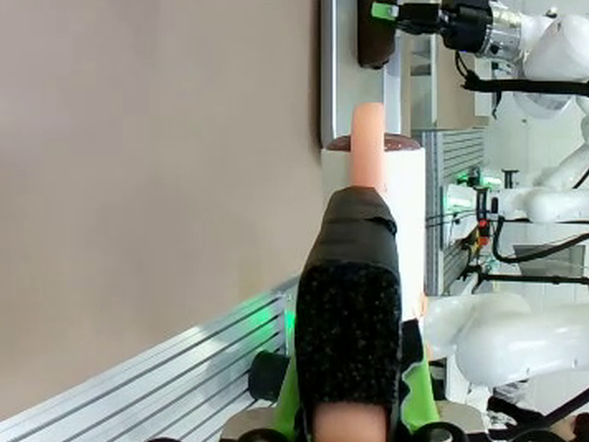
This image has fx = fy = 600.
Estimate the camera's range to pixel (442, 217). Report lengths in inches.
That's 80.8 inches.

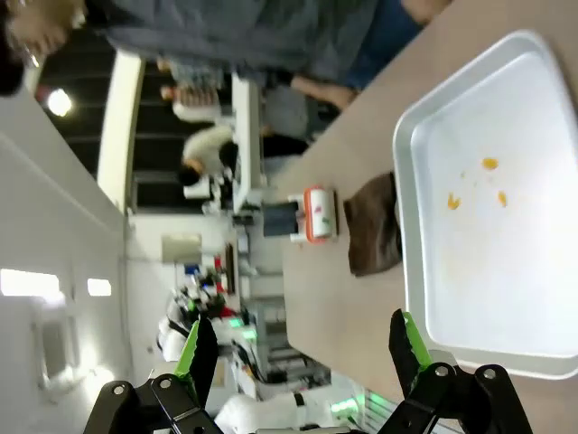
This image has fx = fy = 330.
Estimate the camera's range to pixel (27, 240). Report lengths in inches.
That's 79.1 inches.

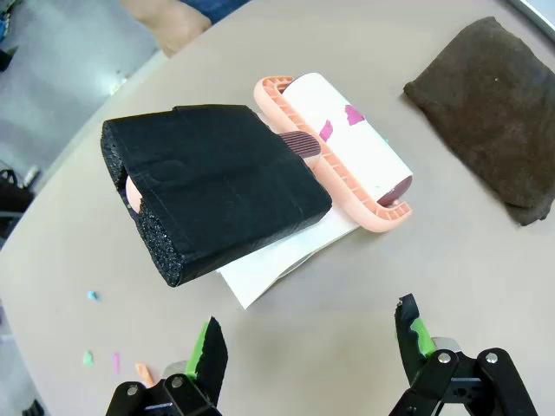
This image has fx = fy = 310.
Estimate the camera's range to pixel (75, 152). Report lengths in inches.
That's 12.2 inches.

